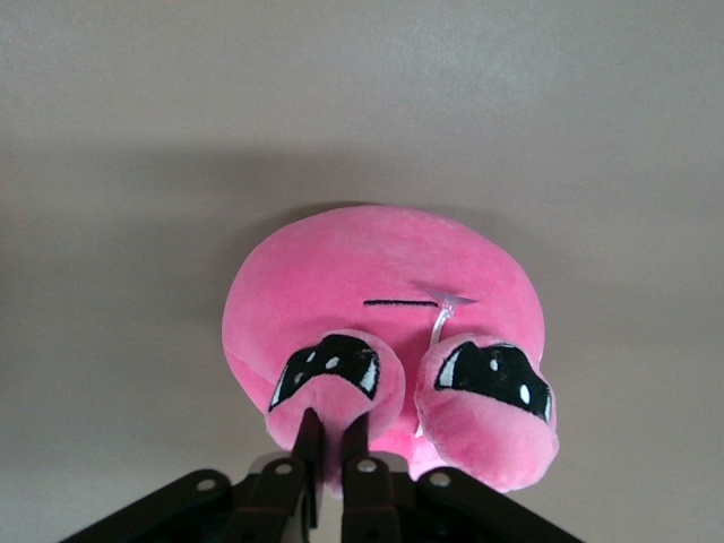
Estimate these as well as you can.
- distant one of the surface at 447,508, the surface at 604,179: surface at 604,179
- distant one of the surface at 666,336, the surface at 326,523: surface at 326,523
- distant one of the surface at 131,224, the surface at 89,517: surface at 89,517
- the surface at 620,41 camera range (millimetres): 272
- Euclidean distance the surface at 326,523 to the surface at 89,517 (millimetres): 218
